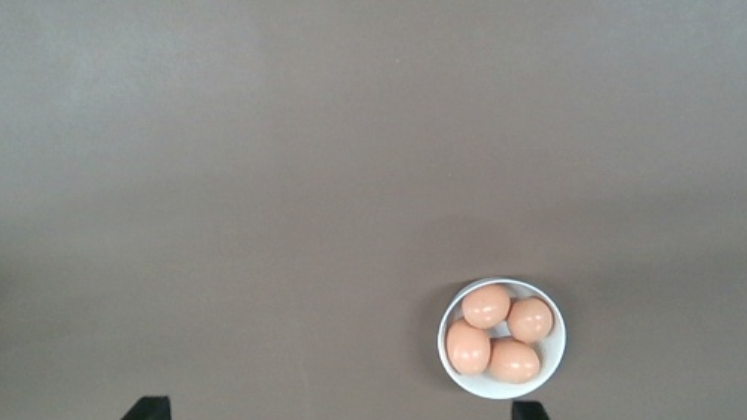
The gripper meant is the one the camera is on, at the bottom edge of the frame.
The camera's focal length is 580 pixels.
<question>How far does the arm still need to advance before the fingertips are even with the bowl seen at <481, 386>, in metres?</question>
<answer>approx. 0.36 m</answer>
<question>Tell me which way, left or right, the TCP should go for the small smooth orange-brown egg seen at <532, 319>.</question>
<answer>right</answer>
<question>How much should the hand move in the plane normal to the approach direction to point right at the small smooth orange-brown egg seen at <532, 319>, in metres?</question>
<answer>right 0.15 m; down 0.09 m</answer>
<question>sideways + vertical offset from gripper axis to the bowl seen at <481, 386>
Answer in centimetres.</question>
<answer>right 11 cm; down 16 cm</answer>
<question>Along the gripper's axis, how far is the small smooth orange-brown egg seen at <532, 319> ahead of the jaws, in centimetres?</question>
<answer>approx. 35 cm</answer>
